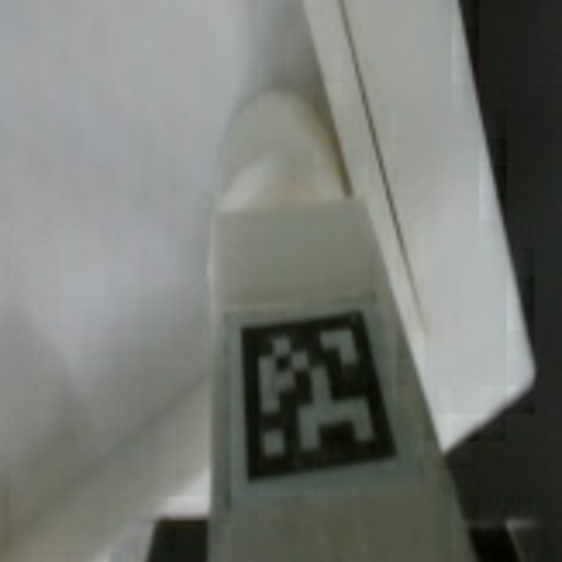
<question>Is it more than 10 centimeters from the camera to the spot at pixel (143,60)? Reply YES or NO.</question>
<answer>YES</answer>
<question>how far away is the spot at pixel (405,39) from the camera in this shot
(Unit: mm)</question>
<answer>111 millimeters</answer>
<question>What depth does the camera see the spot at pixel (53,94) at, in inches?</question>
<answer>5.5 inches</answer>
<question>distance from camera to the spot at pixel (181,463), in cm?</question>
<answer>14.9 centimeters</answer>
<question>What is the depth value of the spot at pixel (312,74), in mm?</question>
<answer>141 millimeters</answer>
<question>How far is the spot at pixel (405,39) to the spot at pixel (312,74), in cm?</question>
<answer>3.5 centimeters</answer>
